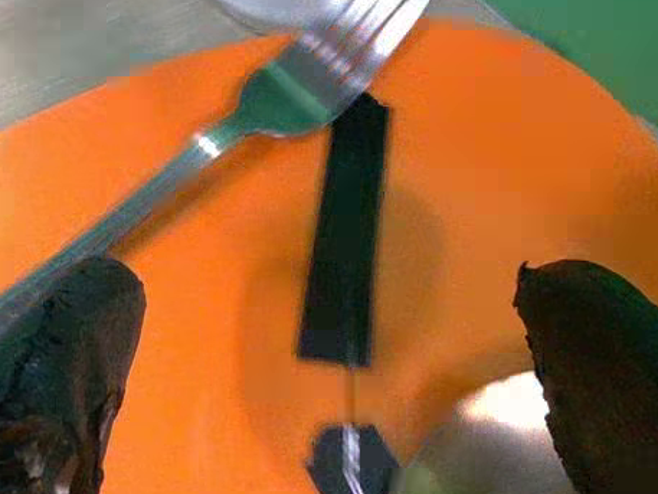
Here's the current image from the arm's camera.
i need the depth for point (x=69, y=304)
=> approximately 76mm
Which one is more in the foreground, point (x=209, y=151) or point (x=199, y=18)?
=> point (x=209, y=151)
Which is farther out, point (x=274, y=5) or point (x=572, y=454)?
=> point (x=274, y=5)
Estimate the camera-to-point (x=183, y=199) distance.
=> approximately 183mm
